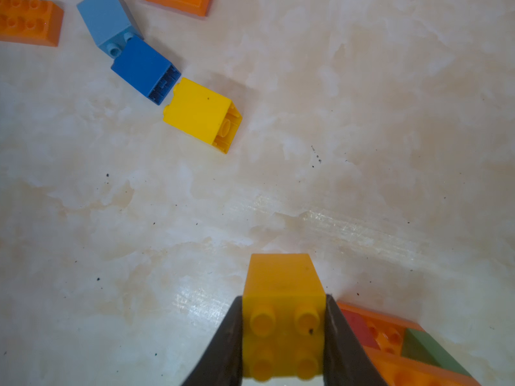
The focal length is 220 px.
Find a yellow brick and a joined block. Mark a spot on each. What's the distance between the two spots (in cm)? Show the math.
Yellow brick: pixel (201, 111), depth ~ 14.9 cm
Joined block: pixel (141, 65), depth ~ 16.9 cm
Offset in the image plane ~ 6.8 cm
Depth offset = 16.9 - 14.9 = 2.0 cm
Straight-line distance = sqrt(offset in the image plane**2 + depth offset**2) = sqrt(6.8**2 + 2.0**2) = 7.1 cm
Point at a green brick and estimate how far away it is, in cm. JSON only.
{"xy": [422, 349], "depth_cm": 13.1}
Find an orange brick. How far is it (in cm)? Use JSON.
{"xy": [27, 22], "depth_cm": 17.6}
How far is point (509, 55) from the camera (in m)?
0.175
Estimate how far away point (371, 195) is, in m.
0.171
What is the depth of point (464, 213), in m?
0.167
